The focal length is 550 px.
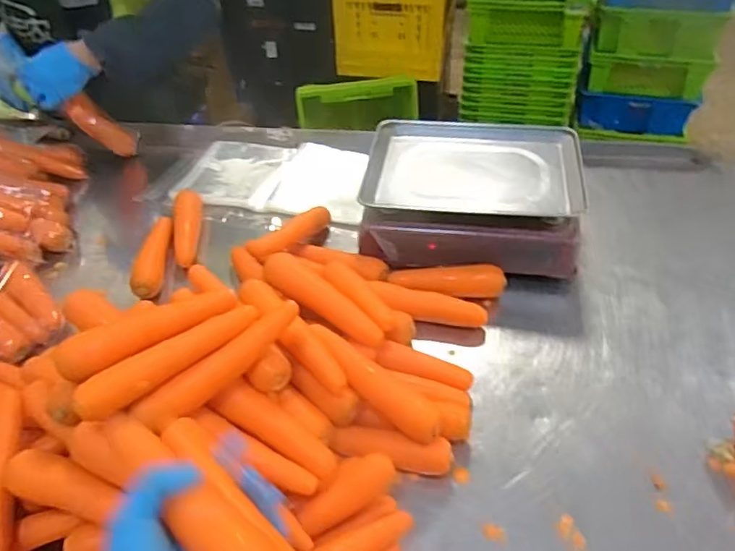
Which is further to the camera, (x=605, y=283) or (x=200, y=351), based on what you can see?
(x=605, y=283)

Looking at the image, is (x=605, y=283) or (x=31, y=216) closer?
(x=605, y=283)

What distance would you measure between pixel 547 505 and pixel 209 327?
1.341 feet

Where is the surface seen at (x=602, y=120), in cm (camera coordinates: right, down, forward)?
(85.7, -56.6, 201.5)

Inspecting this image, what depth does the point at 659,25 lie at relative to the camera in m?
1.750

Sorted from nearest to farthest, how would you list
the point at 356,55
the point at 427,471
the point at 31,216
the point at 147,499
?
the point at 147,499
the point at 427,471
the point at 31,216
the point at 356,55

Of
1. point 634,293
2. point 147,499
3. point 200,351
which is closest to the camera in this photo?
point 147,499

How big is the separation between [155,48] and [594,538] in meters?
1.024

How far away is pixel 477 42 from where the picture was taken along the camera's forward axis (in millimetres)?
1923

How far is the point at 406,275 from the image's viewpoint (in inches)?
31.83

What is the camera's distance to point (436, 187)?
849 millimetres

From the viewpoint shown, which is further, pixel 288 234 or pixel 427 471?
pixel 288 234

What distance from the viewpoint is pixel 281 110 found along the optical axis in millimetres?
2166

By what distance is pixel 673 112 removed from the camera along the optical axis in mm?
1919

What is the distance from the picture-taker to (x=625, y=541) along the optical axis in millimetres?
563

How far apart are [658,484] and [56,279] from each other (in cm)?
88.6

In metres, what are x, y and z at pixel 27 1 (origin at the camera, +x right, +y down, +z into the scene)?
(-0.644, -0.521, 1.047)

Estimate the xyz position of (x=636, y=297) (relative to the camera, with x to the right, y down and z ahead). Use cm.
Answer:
(38.5, 3.2, 79.2)

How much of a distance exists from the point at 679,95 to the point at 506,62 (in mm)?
593

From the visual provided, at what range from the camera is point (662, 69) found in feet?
6.020

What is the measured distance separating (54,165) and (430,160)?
2.321ft

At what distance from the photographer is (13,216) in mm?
885

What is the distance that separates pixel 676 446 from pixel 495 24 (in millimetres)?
1626
